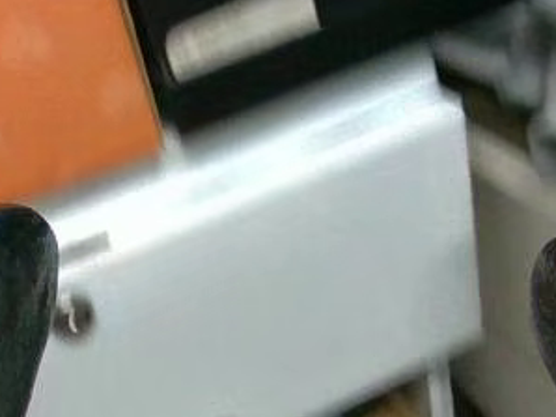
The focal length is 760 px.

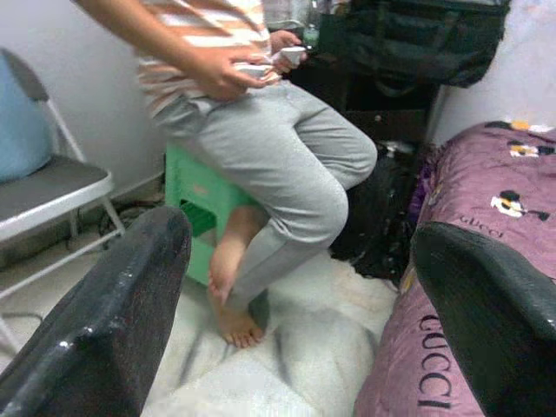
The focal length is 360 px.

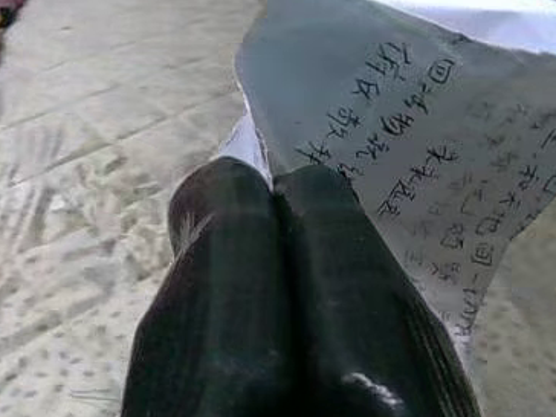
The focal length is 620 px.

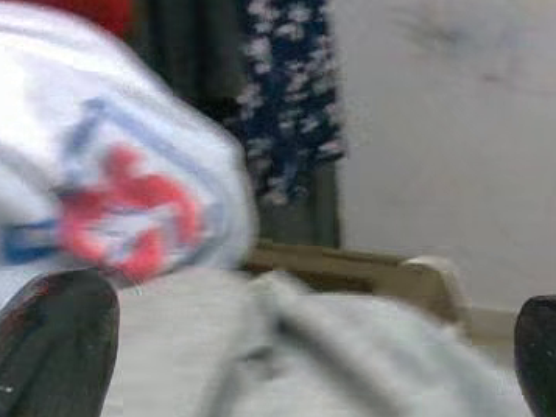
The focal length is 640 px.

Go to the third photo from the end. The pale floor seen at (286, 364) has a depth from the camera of 93.3 cm.
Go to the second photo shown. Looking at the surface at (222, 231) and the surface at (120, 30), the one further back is the surface at (222, 231).
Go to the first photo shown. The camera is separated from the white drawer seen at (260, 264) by 34.4 cm.
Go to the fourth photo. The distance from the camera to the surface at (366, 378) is 24.8 cm.
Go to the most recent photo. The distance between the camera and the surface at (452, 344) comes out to 31.2 cm.
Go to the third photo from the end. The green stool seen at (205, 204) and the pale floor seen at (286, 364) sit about 47.3 cm from each other.
